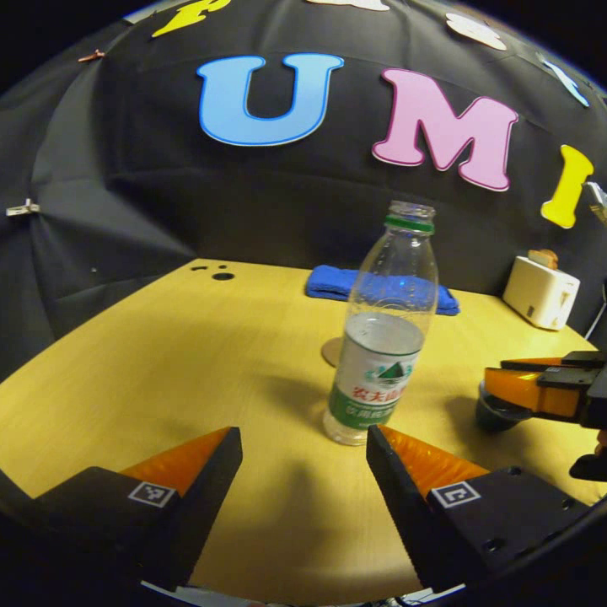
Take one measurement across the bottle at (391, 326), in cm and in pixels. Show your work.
Physical span ≈ 5.4 cm
Edge pixels: (346, 311), (424, 338)
Span in pixels = √((424 − 346)² + (338 − 311)²) = 83 px
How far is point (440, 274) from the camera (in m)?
0.645
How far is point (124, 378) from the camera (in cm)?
25.1
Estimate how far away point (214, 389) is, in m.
0.266
